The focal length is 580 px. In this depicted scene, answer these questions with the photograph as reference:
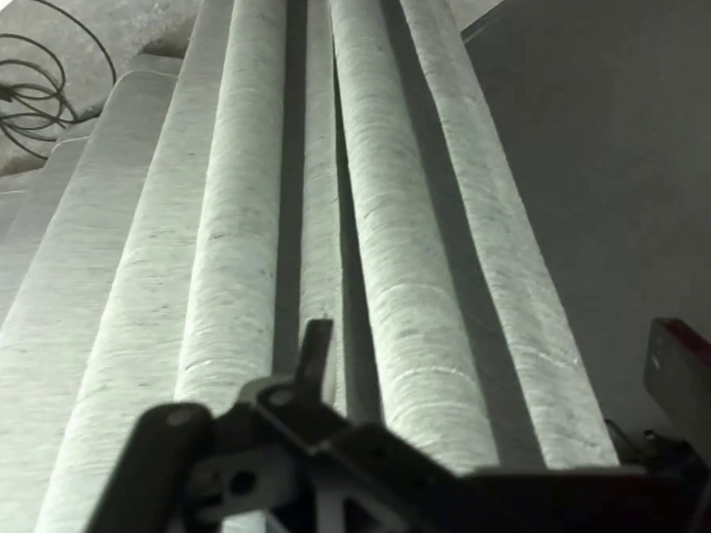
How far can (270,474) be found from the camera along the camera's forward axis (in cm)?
11.7

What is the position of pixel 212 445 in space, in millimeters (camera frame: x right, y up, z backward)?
(-27, -34, -110)

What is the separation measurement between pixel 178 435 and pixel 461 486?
5.1cm

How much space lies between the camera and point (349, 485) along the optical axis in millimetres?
89

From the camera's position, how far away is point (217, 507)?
11.4 cm

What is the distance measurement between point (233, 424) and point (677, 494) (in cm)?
8.0

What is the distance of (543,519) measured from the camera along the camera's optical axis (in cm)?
8.5

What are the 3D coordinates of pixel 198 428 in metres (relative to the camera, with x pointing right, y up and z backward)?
(-0.028, -0.029, -0.106)

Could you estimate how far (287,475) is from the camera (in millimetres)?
117

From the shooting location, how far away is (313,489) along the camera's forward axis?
100 mm

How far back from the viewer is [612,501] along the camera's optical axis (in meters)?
0.088

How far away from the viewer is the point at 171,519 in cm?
8.6

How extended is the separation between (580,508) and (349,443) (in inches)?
1.45

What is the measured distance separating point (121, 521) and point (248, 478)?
3.3cm

